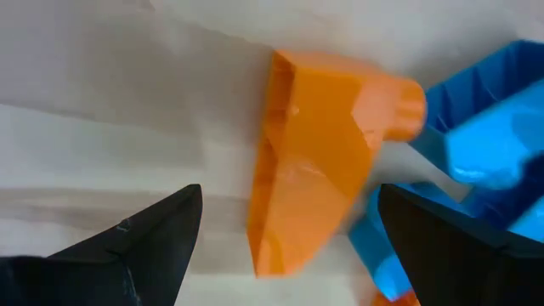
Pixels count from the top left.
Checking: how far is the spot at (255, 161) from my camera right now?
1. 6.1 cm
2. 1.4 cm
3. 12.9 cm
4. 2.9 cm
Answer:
3
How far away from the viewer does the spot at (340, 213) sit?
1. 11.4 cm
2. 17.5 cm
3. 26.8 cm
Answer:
1
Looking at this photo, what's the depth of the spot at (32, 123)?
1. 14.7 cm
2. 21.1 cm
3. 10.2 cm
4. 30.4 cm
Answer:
3
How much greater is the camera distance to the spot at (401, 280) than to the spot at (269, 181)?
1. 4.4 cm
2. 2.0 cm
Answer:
1
